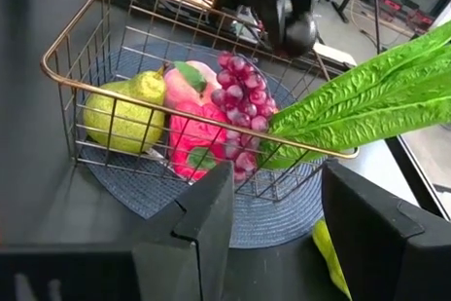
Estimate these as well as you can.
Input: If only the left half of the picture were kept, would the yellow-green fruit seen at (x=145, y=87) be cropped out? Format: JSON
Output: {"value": "no"}
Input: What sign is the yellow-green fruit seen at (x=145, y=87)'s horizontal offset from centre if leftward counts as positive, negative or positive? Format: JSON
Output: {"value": "positive"}
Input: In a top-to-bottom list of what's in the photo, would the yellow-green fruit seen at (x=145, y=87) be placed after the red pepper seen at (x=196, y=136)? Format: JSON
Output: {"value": "no"}
